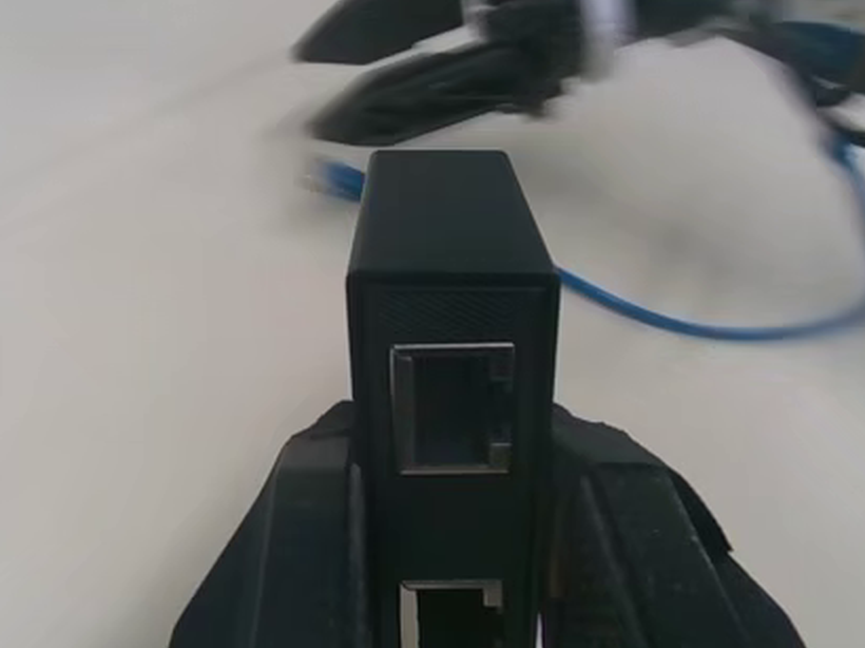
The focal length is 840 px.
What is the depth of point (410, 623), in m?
0.09
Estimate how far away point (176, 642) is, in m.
0.06
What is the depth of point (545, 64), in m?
0.28
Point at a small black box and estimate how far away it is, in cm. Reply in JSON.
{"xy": [454, 286], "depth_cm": 7.6}
